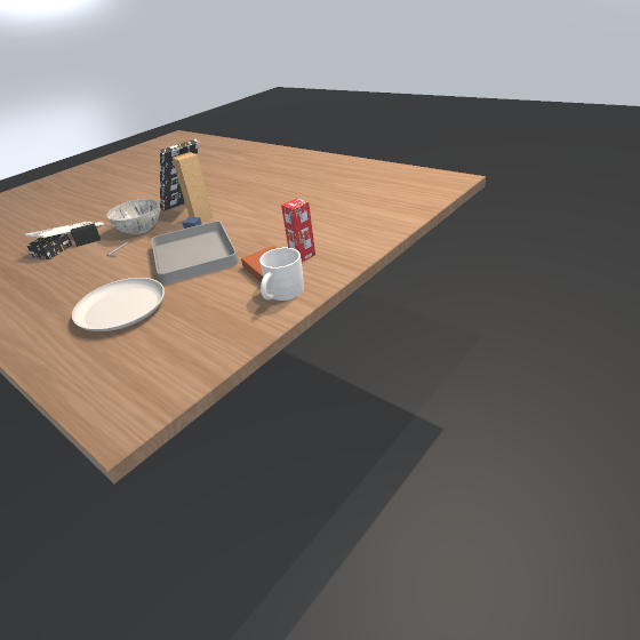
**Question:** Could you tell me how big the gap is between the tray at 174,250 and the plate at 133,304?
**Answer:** approx. 14 millimeters

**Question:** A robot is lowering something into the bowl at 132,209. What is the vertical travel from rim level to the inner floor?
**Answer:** approx. 51 millimeters

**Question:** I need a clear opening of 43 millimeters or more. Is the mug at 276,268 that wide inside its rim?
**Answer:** yep

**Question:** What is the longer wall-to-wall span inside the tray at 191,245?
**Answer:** approx. 192 millimeters

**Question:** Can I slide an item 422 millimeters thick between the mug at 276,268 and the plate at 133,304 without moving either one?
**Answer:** nope

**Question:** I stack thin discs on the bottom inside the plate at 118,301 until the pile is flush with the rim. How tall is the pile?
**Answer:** approx. 15 millimeters

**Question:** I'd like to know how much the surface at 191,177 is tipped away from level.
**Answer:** approx. 89 degrees

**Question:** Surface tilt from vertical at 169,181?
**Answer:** approx. 37 degrees

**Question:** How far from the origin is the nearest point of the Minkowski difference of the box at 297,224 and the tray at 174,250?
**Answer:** approx. 112 millimeters

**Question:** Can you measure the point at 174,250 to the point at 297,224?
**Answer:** approx. 332 millimeters

